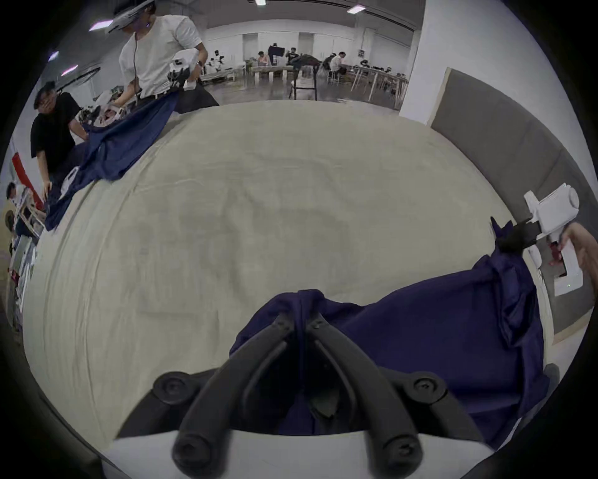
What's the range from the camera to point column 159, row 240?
0.183m.
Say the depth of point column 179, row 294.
0.152m.
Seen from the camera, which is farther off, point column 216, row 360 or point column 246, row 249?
Point column 246, row 249.
